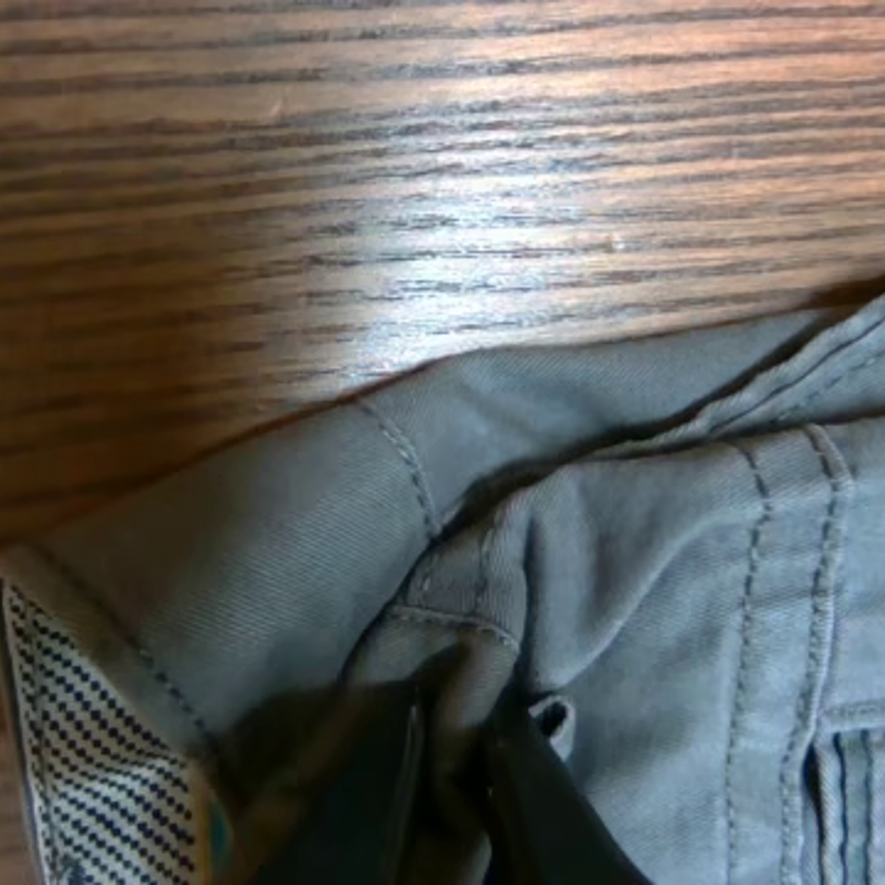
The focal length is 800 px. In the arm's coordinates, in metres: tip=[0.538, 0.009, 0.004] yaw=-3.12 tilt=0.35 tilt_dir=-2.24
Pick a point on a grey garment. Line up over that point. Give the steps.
Grey garment: pixel (829, 539)
Going straight down, the gripper lands at: (450, 727)
Gap right in the image ~ 0.053 m
Gap up in the image ~ 0.019 m
Image right, in the arm's axes = (cos(yaw), sin(yaw)) = (cos(-3.12), sin(-3.12)) = (-1.000, -0.022)
Image up, in the arm's axes = (-sin(yaw), cos(yaw)) = (0.022, -1.000)
Move = gap right * image right + gap up * image up = 0.053 * (-1.000, -0.022) + 0.019 * (0.022, -1.000) = (-0.053, -0.020) m
Goal = tip + move = (0.538, 0.009) + (-0.053, -0.020) = (0.485, -0.011) m
Length of the move = sqrt((-0.053)**2 + (-0.020)**2) = 0.057 m
Lined up already (within 0.02 m)? 0.057 >= 0.02, so no
